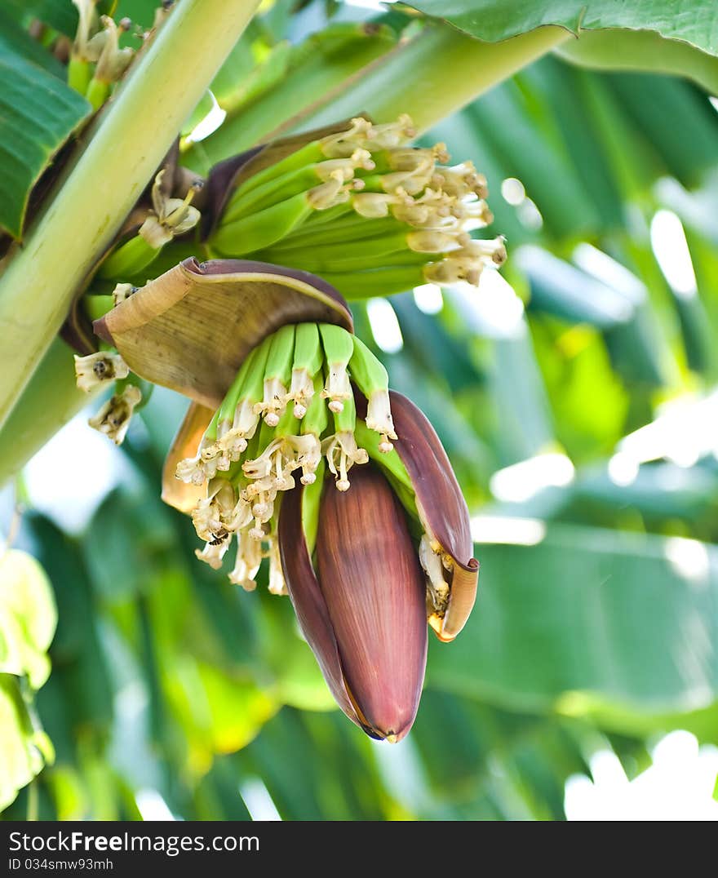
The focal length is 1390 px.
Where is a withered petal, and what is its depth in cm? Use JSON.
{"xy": [213, 321], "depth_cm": 83.7}
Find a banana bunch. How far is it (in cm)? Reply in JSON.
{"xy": [364, 212], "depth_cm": 88.9}
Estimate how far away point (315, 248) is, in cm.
94.6
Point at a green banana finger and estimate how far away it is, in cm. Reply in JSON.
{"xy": [342, 231], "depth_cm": 92.5}
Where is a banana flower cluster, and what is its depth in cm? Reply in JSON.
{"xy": [308, 393], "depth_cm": 80.9}
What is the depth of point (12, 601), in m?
0.969
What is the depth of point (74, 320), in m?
0.874
